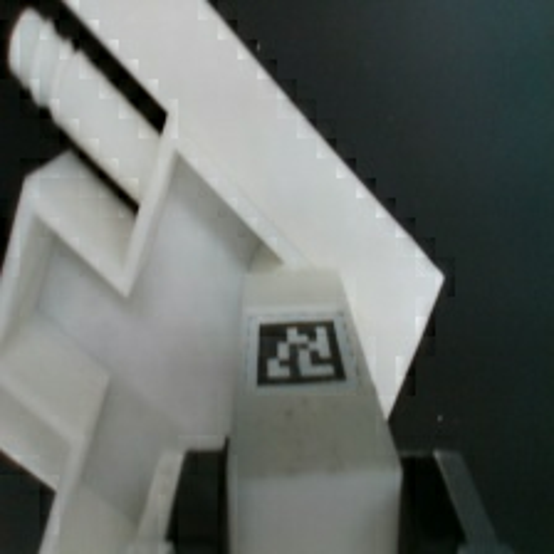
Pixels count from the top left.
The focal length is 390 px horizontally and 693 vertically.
How far do you reckon the surface at (389, 293) is from the surface at (273, 438), in millimeters? Roughly is fine. Say it as you would aloud.
=> Sixty-nine millimetres
Estimate the distance from the camera to the surface at (298, 65). Report lengths in millimeters. Roughly is fine. Say it as you would aloud.
=> One hundred forty-one millimetres
The black-and-white square tag at (302, 352) and the surface at (394, 191): distance, in millimeters? Roughly is fine. Say it as you would aloud.
=> Eighty-three millimetres
Which sits in front relative to the camera, the surface at (394, 191) or the surface at (389, 293)?
=> The surface at (389, 293)
Depth estimate for the black-and-white square tag at (302, 352), please. Report lengths in millimeters. Roughly is fine. Say it as you would aloud.
=> Eighty-four millimetres
Is the gap between the camera and the surface at (540, 389) smaller than 400 millimetres?
=> Yes
What is the distance between the camera and the surface at (273, 438), in millimeters? Roughly is fine. Say it as you would aloud.
=> Seventy millimetres
From the camera, how far is the surface at (330, 429), in millimeters? Roughly is fine. Say it as you would aloud.
=> Seventy-one millimetres
